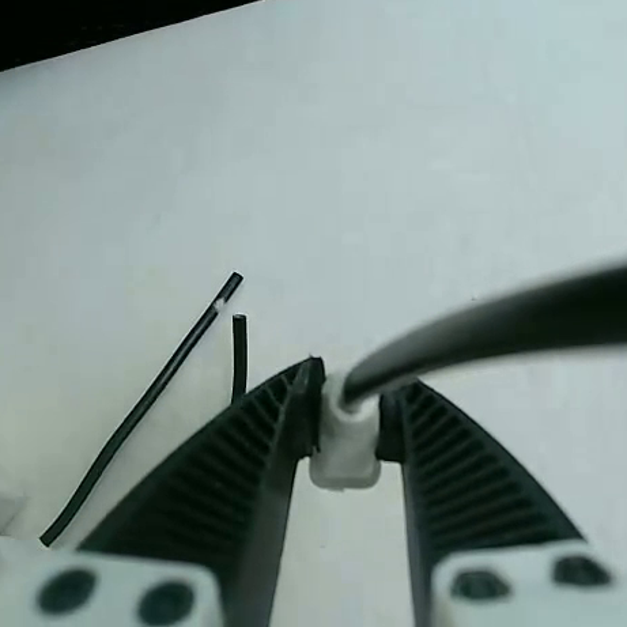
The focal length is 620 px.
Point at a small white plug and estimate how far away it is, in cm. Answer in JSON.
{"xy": [344, 450], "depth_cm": 12.1}
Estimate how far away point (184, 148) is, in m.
0.314
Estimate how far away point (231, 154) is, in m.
0.307
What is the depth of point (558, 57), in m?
0.294
